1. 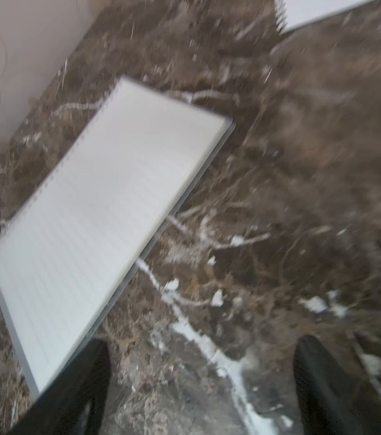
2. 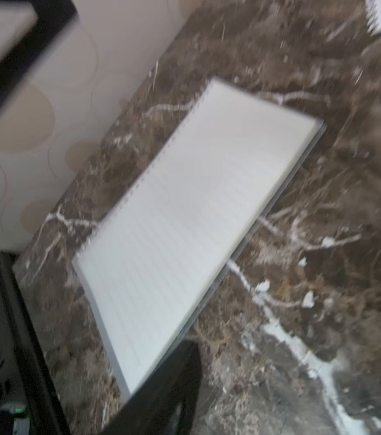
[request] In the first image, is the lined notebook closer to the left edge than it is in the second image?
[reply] Yes
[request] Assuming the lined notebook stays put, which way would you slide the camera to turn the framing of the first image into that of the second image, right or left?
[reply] Left
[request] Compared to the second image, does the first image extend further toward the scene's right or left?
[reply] Right
